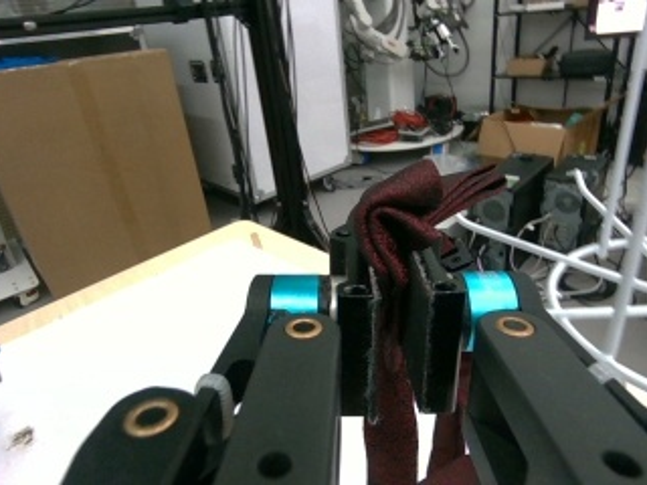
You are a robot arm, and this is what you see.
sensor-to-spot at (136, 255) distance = 199 centimeters
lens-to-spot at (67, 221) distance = 178 centimeters
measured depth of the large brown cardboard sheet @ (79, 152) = 173 centimeters
